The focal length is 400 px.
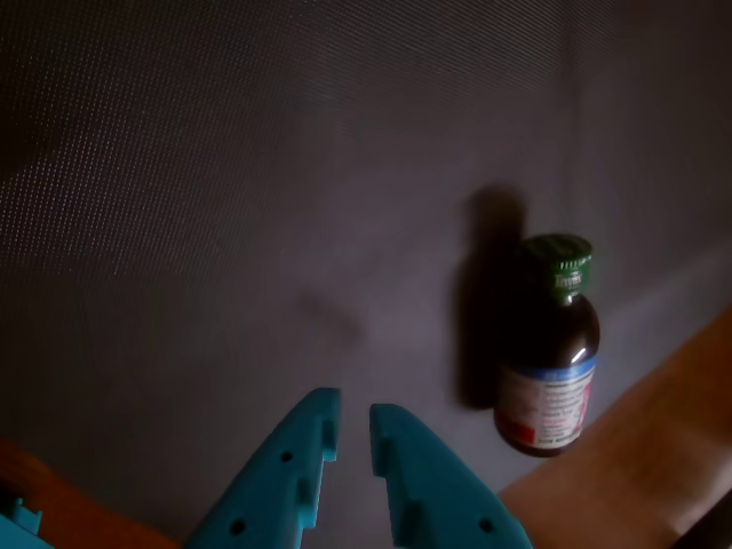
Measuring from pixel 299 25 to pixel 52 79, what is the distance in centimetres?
7.1

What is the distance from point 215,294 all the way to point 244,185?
46 mm

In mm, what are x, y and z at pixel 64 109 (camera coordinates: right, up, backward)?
(-77, 55, -114)

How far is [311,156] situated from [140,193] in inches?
2.33

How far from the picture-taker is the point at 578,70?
5.82 inches

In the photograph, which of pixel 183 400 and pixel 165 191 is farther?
pixel 183 400

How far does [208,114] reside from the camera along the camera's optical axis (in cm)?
12.4

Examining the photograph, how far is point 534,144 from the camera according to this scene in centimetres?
16.1

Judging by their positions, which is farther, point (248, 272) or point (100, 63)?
point (248, 272)

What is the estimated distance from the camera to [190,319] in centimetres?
16.5

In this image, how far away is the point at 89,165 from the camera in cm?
12.4

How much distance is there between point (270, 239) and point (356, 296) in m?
0.049

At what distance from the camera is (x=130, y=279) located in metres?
0.149

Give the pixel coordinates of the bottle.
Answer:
(551, 356)

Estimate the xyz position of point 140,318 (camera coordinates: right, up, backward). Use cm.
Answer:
(-7.8, -0.7, -15.9)

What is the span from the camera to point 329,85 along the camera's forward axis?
0.420 feet

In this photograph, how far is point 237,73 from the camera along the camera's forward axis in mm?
119
